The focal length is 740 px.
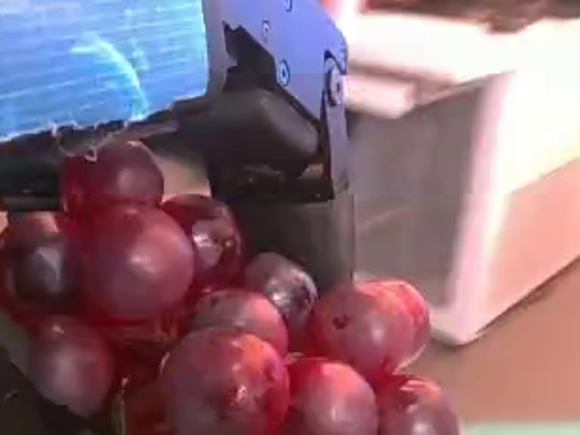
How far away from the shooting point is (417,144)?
1.841 meters

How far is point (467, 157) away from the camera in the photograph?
1790 millimetres

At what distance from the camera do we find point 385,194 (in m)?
1.934

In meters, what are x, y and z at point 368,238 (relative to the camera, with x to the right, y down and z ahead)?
(0.204, 0.058, 2.005)

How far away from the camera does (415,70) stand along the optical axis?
1592 mm

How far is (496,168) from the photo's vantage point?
1759 millimetres

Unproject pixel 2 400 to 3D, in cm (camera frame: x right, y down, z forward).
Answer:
(-3.5, 2.3, 8.7)

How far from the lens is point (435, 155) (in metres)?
1.829

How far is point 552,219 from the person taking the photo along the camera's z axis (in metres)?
2.098

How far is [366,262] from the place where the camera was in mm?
2034

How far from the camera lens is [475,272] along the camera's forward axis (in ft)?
6.156

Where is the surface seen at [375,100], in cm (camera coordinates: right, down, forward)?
(17.5, -24.3, 159.4)
